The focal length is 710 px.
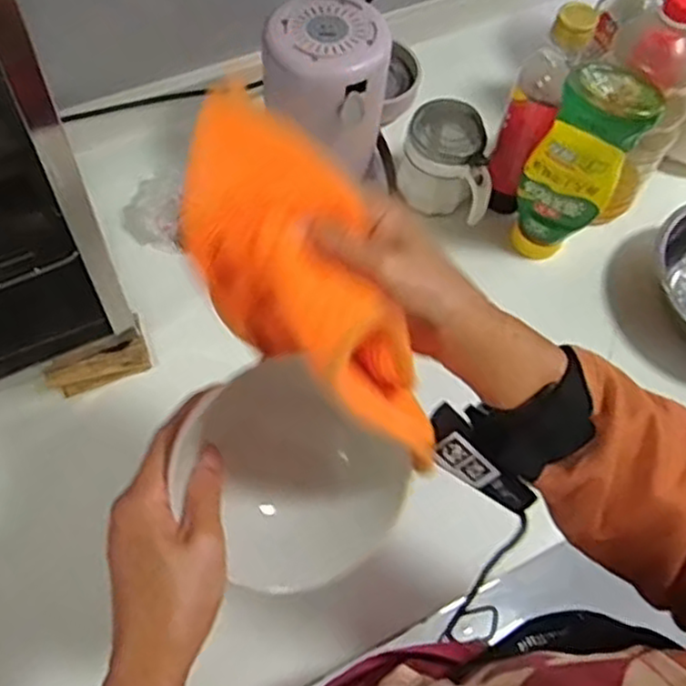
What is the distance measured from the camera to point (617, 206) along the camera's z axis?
0.766 metres

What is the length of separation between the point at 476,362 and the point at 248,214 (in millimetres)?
142

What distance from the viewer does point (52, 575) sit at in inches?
23.40

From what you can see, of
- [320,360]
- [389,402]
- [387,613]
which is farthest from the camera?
[387,613]

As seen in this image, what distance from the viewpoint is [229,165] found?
343 mm

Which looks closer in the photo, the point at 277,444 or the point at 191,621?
the point at 191,621

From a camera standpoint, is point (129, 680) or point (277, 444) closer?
point (129, 680)

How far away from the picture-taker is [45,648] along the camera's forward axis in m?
0.569

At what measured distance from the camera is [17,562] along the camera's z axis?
58.9 centimetres

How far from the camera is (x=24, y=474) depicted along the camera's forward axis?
0.615 meters

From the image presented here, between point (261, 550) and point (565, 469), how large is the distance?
0.569ft

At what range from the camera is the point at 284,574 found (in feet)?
1.356

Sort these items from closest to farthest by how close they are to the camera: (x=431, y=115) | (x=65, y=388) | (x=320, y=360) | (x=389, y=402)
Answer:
(x=320, y=360), (x=389, y=402), (x=65, y=388), (x=431, y=115)

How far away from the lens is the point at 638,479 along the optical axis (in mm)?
366

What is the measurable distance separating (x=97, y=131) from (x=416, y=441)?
58.0cm

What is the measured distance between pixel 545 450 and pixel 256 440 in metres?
0.166

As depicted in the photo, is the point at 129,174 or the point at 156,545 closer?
the point at 156,545

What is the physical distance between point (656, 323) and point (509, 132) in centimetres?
24.1

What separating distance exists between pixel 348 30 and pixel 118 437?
43.0 centimetres

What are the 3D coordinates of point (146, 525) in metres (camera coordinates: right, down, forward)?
(-0.096, 0.088, 0.351)

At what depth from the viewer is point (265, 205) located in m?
0.345

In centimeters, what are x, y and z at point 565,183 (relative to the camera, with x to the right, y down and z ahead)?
(20.7, -15.0, 65.6)

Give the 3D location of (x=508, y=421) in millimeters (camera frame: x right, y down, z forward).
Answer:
(90, 42, 396)
